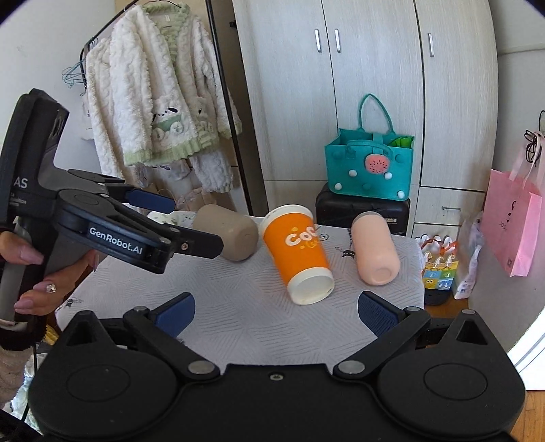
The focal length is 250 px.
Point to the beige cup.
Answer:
(228, 234)

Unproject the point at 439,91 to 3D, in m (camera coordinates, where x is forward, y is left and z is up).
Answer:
(0.685, -0.615, 0.547)

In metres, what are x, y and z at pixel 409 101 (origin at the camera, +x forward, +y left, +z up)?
(0.756, -0.502, 0.510)

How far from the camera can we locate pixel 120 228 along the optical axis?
12.5 cm

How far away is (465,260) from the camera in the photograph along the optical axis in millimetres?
910

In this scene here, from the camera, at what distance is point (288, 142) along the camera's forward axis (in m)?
1.01

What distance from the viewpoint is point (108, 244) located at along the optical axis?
0.12 m

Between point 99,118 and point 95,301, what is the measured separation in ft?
2.65

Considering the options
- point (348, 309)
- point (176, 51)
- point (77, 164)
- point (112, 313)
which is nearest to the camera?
point (348, 309)

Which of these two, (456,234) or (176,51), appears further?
(456,234)

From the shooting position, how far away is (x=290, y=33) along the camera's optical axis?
727 millimetres

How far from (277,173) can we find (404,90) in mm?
659

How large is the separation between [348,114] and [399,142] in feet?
0.74

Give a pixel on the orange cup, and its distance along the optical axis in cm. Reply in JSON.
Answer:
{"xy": [300, 251], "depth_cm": 32.4}

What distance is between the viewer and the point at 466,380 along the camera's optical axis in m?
0.04

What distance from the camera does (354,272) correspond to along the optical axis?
368mm

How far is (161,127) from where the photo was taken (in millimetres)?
752

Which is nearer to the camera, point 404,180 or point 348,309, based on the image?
point 348,309

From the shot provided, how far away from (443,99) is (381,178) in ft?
1.44
